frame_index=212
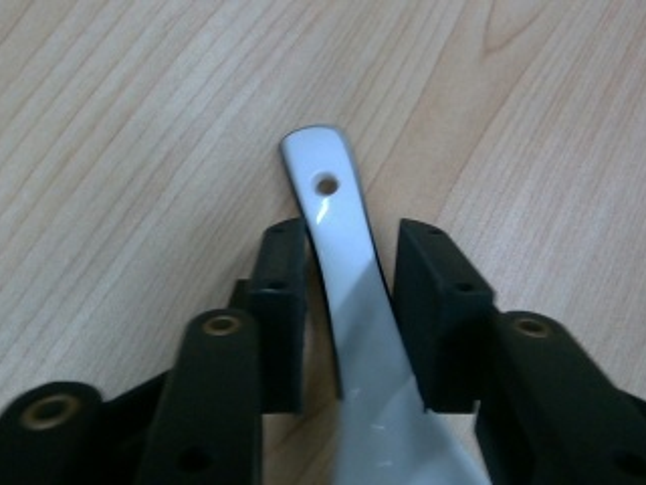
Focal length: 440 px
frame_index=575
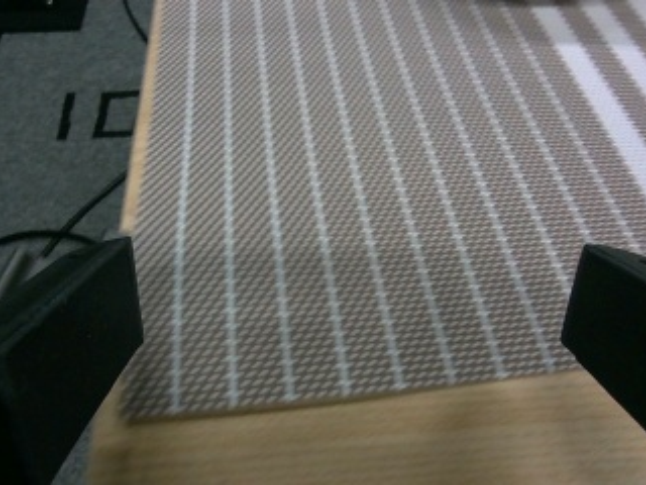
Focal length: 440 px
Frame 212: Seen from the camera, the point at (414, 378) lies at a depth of nine centimetres.
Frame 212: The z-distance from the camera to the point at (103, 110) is twelve centimetres.
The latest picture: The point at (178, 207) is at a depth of thirteen centimetres.
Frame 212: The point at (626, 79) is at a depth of thirteen centimetres.
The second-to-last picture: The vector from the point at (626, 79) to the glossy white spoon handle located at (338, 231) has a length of eleven centimetres.
